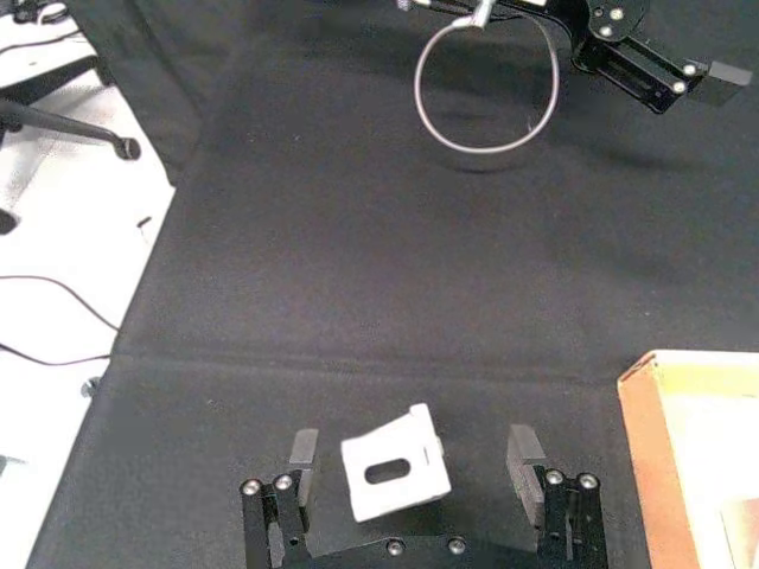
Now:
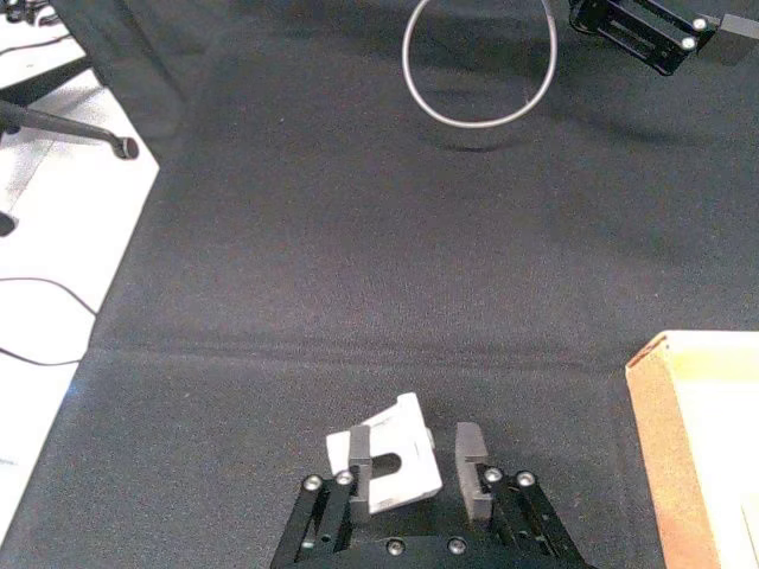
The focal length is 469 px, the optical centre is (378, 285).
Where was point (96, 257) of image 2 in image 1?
[97, 257]
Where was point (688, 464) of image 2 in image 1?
[672, 472]
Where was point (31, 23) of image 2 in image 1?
[34, 21]
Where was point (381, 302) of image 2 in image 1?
[391, 316]
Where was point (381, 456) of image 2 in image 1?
[390, 462]
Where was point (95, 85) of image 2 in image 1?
[98, 85]
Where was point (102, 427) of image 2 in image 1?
[130, 430]
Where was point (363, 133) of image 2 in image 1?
[374, 153]
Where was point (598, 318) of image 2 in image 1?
[593, 334]
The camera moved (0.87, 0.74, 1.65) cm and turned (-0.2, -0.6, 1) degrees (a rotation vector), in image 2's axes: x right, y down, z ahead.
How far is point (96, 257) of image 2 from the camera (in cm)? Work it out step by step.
In image 1: (97, 257)
Lens distortion: small
Without the rotation = (97, 257) rotated by (0.2, 0.6, -1) degrees = (103, 260)
Disparity in x = 103 - 96 = 7 px, too small to triangulate
Estimated depth: about 124.2 cm
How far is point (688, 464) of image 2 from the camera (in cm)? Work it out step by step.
In image 1: (672, 472)
Lens distortion: small
Without the rotation = (672, 472) rotated by (0.2, 0.6, -1) degrees = (682, 466)
Disparity in x = 682 - 688 = -6 px, too small to triangulate
Estimated depth: about 16.6 cm
